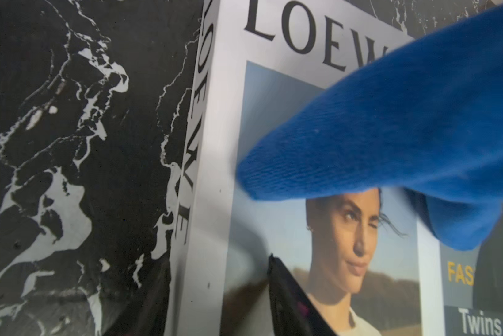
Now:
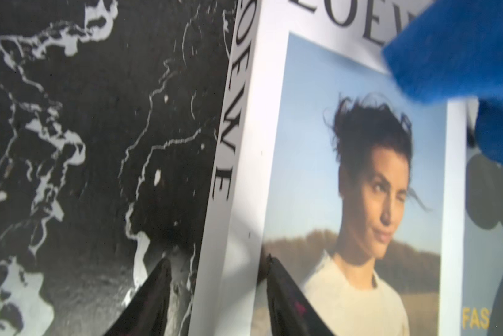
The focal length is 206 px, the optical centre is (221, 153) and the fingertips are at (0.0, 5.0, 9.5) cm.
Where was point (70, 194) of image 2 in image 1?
[113, 118]
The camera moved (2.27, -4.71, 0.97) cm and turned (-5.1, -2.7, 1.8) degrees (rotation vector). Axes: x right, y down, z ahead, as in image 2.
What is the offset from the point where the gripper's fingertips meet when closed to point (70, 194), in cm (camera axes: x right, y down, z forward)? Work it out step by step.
In image 1: (113, 118)
Lens distortion: small
With the camera's turn undone = (113, 118) rotated by (5.1, 2.7, -1.8) degrees = (122, 103)
Disparity in y = 103 - 194 = -91 px
Pixels from centre = 103 - 153 = -50 px
Depth = (focal length * move down - pixels from centre * move ahead) / disparity = (206 * (-4.71) - (-50) * 0.97) / (-91) = (-970.26 - (-48.5)) / (-91) = -921.76 / (-91) = 10.1 cm
Right of the camera = (x - centre x) * depth / focal length = (70 - 221) * 10.1 / 206 = -7.4 cm
Down from the camera = (y - centre y) * depth / focal length = (194 - 153) * 10.1 / 206 = 2.0 cm
From the fingertips = (right, down, depth) - fingertips = (-7.4, 2.0, 10.1) - (0.0, 5.0, 9.5) = (-7.4, -3.0, 0.6) cm
Would the fingertips close on that exact spot? no
